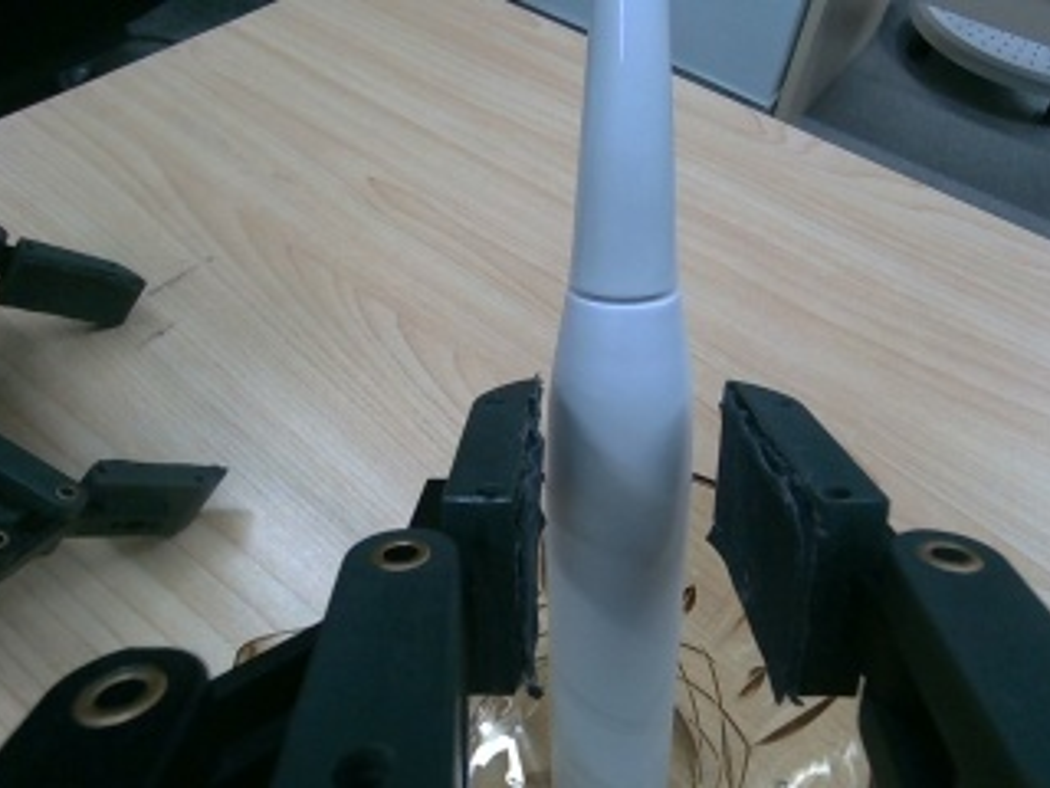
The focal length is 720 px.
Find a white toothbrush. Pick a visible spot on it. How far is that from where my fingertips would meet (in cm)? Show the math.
Where the fingertips would meet: at (626, 435), depth ≈ 11.2 cm
White toothbrush: at (621, 461), depth ≈ 9.0 cm
Ahead = object depth - fingertip depth = 9.0 - 11.2 = -2.2 cm
Right of the fingertips ≈ -0.2 cm
Down from the fingertips ≈ 0.2 cm
Total distance = √(ahead² + right² + down²) = √((-2.2)² + (-0.2)² + 0.2²) = 2.2 cm
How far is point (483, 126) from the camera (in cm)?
36.3
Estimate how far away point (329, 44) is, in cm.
39.9
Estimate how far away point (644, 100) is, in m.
0.082
